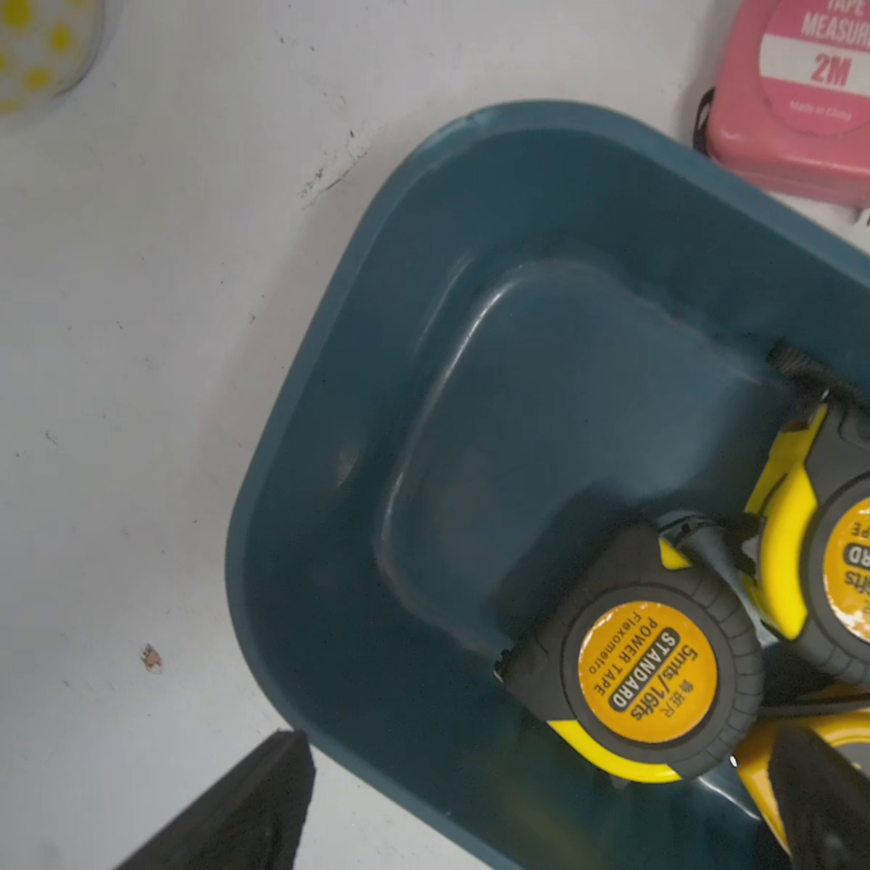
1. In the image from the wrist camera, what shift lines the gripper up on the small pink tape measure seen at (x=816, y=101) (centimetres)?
9.2 cm right and 11.2 cm up in the end effector's frame.
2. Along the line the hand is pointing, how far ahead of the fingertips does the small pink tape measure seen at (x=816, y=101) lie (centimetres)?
11.2 cm ahead.
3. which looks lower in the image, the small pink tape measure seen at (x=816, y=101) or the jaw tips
The jaw tips are lower in the image.
